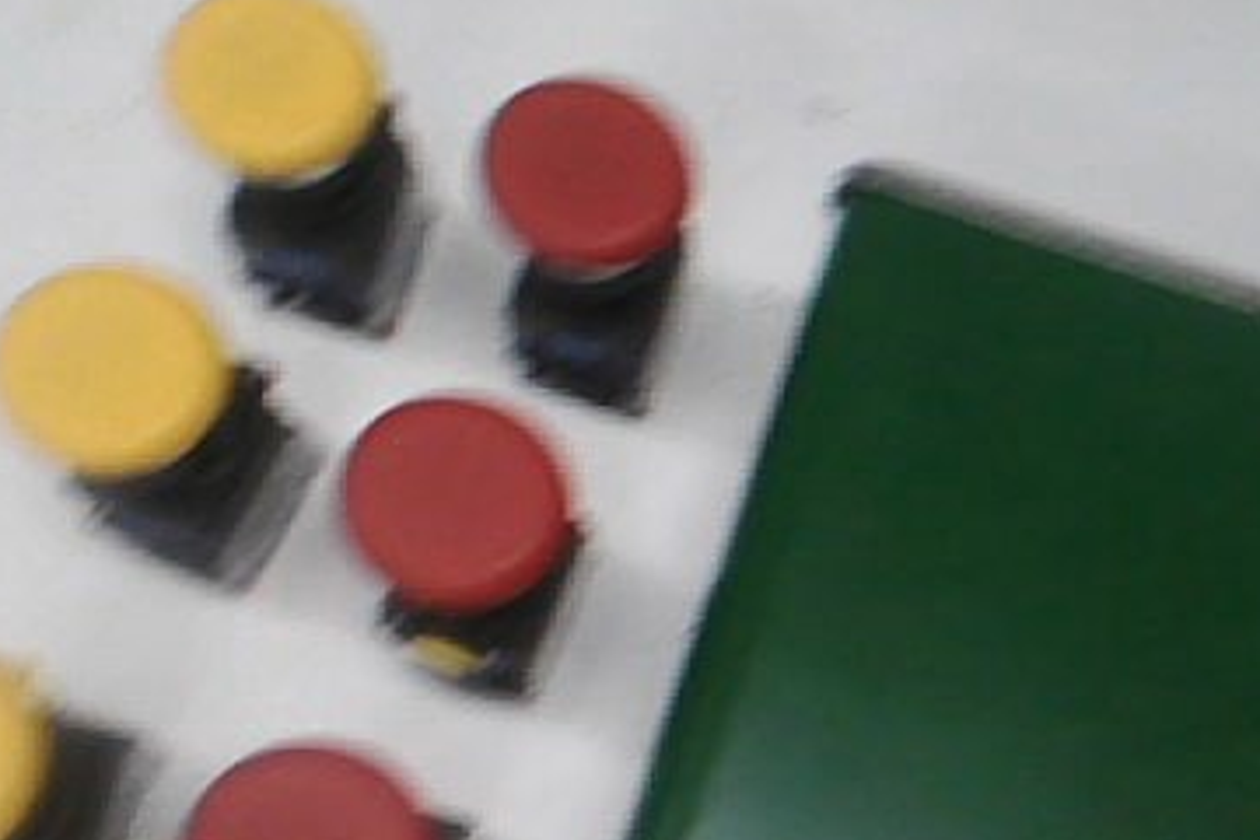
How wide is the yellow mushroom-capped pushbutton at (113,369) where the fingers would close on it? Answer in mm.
Approx. 39 millimetres
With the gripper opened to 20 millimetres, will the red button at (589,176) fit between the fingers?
No
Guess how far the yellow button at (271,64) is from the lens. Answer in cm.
Approx. 30.2 centimetres
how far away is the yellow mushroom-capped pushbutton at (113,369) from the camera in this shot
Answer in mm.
Approx. 286 millimetres
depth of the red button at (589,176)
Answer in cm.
Approx. 29.9 centimetres
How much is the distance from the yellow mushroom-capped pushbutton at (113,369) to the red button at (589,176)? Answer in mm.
Approx. 85 millimetres
